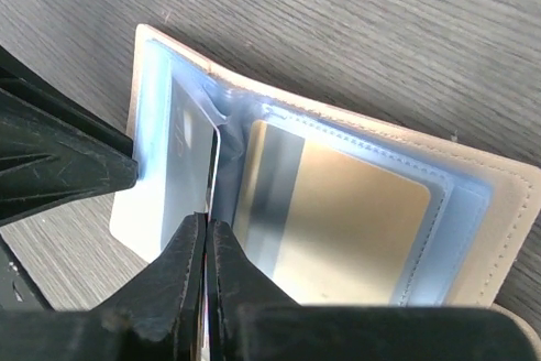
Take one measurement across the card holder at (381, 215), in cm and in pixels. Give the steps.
Physical span ≈ 14.3 cm
Edge pixels: (133, 138), (505, 273)
Apparent span = sqrt((505 - 133)^2 + (273 - 138)^2) = 396 px
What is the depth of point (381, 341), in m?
0.032
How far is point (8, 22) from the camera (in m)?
0.281
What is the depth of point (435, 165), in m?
0.133
